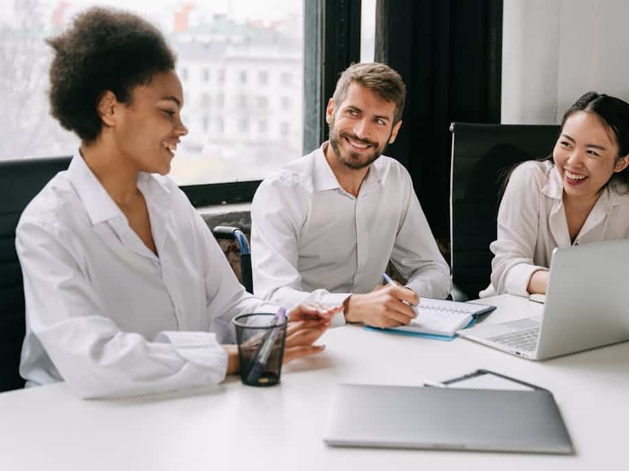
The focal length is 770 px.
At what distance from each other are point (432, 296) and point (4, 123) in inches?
51.8

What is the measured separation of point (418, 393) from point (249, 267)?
0.91 meters

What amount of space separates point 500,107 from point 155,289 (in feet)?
6.55

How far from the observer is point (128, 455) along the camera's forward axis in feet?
3.34

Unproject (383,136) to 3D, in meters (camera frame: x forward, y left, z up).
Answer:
(2.20, -0.20, 0.29)

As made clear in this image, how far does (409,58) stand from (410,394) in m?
1.91

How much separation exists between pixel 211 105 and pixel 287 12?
481 mm

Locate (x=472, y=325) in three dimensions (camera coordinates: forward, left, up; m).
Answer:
(1.65, -0.34, -0.19)

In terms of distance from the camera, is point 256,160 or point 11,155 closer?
point 11,155

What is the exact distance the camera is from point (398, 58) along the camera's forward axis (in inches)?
112

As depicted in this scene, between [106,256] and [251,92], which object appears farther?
[251,92]

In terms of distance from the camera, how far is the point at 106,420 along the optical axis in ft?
3.69

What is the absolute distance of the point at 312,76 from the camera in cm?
286

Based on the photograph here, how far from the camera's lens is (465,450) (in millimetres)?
1055

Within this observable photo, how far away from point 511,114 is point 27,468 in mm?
2625

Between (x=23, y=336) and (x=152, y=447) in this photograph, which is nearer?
(x=152, y=447)

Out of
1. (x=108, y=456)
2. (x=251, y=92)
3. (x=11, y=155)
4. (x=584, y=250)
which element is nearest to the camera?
(x=108, y=456)

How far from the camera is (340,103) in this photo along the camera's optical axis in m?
2.26

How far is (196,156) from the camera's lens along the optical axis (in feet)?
8.59

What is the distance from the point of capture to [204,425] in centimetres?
112

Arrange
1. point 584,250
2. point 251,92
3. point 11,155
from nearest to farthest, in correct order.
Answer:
point 584,250
point 11,155
point 251,92

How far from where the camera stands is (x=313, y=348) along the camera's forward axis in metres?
1.40

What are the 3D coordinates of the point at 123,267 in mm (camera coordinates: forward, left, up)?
(1462, 362, -60)
